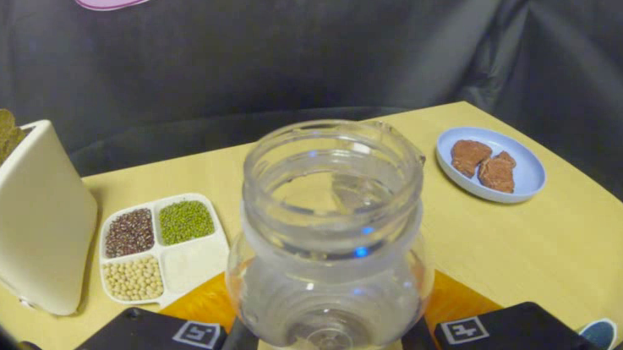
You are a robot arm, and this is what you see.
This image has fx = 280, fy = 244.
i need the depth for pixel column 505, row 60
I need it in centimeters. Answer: around 67.6 cm
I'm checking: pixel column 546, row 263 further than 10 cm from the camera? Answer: yes
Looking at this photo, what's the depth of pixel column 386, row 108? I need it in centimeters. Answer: around 65.4 cm
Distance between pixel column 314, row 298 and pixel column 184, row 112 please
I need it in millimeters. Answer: around 508 mm
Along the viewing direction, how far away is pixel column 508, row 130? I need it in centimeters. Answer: around 51.1 cm
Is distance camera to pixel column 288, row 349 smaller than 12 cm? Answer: yes
